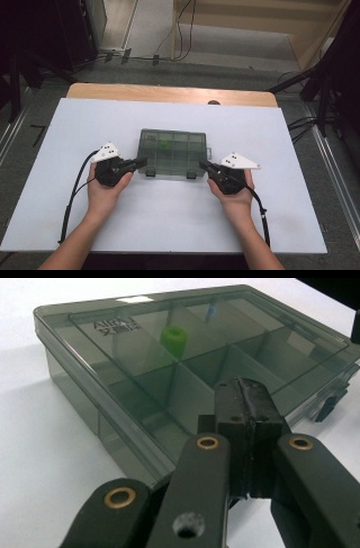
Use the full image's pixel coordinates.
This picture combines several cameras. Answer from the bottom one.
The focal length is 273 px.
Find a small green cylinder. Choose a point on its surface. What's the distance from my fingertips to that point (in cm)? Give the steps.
Where the fingertips would meet: pixel (233, 402), depth ~ 11.2 cm
Small green cylinder: pixel (172, 341), depth ~ 17.5 cm
Ahead = object depth - fingertip depth = 17.5 - 11.2 = 6.3 cm
Right of the fingertips ~ -3.4 cm
Down from the fingertips ~ -3.8 cm
Distance = sqrt(ahead**2 + right**2 + down**2) = sqrt(6.3**2 + (-3.4)**2 + (-3.8)**2) = 8.1 cm
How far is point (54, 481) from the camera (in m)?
0.130
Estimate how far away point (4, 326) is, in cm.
20.0
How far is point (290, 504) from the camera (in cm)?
7.0
